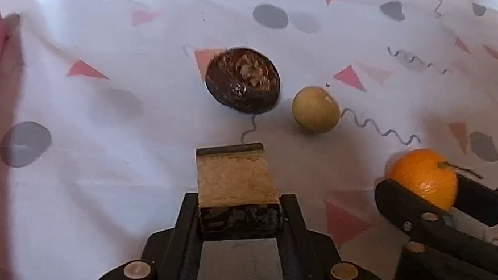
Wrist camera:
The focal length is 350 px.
Input: For the dark round fruit at (242, 78), is its width over 6 cm? Yes or no?
Output: No.
Input: What's the depth of the dark round fruit at (242, 78) in this frame? Round it.
Output: 19 cm.
